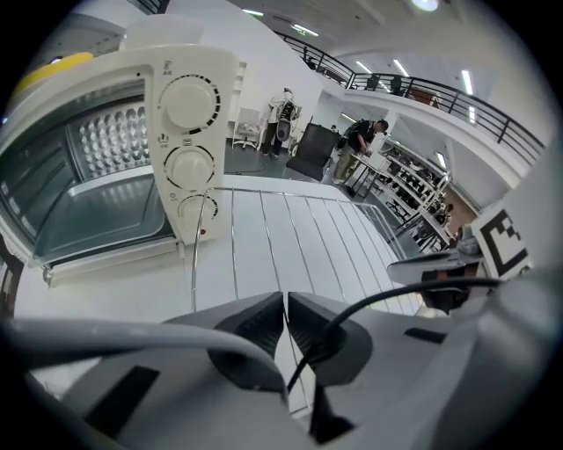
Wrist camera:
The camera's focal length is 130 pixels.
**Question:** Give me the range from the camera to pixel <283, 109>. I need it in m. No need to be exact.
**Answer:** 2.04m

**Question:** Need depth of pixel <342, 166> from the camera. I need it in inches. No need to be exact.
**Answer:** 99in

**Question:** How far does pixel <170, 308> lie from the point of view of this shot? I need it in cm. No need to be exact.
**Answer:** 13cm

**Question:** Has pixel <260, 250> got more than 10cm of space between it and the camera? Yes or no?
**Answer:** Yes

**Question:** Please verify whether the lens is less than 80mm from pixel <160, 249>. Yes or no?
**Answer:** No

